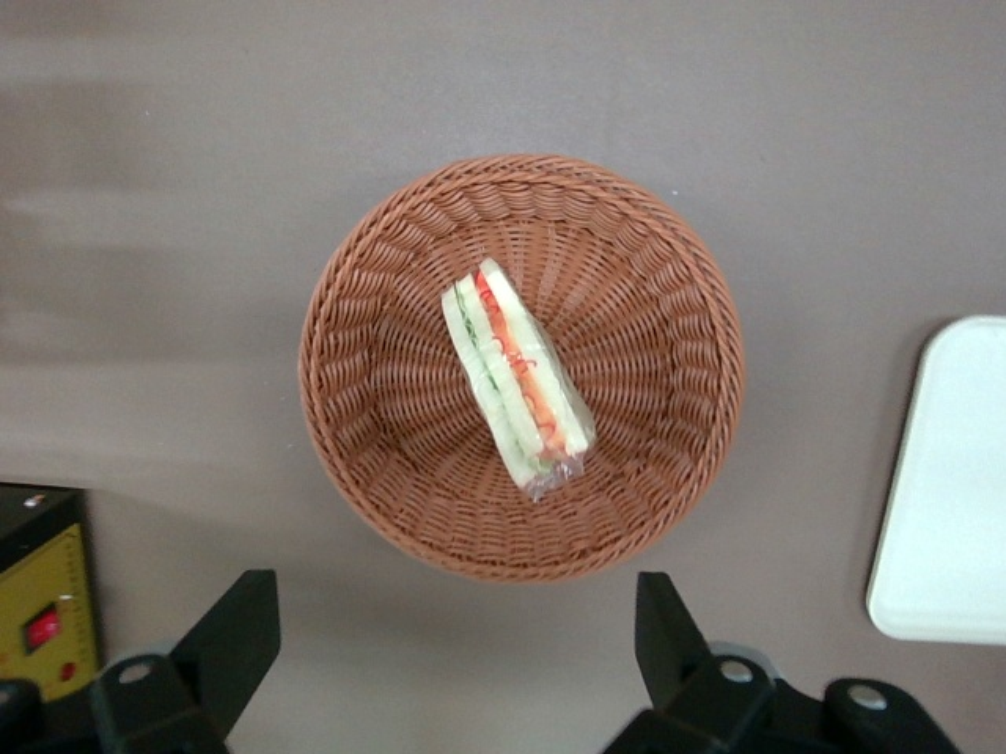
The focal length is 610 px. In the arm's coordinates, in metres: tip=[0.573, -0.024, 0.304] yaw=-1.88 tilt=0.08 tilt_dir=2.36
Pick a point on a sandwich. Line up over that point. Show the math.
Sandwich: pixel (521, 387)
Where the gripper would land: (497, 394)
Gap right in the picture ≈ 0.014 m
Gap up in the picture ≈ 0.005 m
Picture right, in the arm's axes = (cos(yaw), sin(yaw)) = (cos(-1.88), sin(-1.88)) = (-0.304, -0.953)
Picture up, in the arm's axes = (-sin(yaw), cos(yaw)) = (0.953, -0.304)
Move = gap right × picture right + gap up × picture up = 0.014 × (-0.304, -0.953) + 0.005 × (0.953, -0.304) = (0.001, -0.015) m
Target = tip + move = (0.573, -0.024) + (0.001, -0.015) = (0.574, -0.039) m
Distance to move = √(0.001² + (-0.015)²) = 0.015 m
Lined up to begin with (within 0.02 m)? 0.015 < 0.02, so yes
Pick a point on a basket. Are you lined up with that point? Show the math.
Basket: pixel (379, 473)
Where the gripper would land: (497, 394)
Gap right in the picture ≈ -0.090 m
Gap up in the picture ≈ -0.078 m
Picture right, in the arm's axes = (cos(yaw), sin(yaw)) = (cos(-1.88), sin(-1.88)) = (-0.304, -0.953)
Picture up, in the arm's axes = (-sin(yaw), cos(yaw)) = (0.953, -0.304)
Move = gap right × picture right + gap up × picture up = -0.090 × (-0.304, -0.953) + (-0.078) × (0.953, -0.304) = (-0.047, 0.109) m
Target = tip + move = (0.573, -0.024) + (-0.047, 0.109) = (0.526, 0.085) m
Distance to move = √((-0.047)² + 0.109²) = 0.119 m
Lined up (within 0.02 m)? 0.119 ≥ 0.02, so no
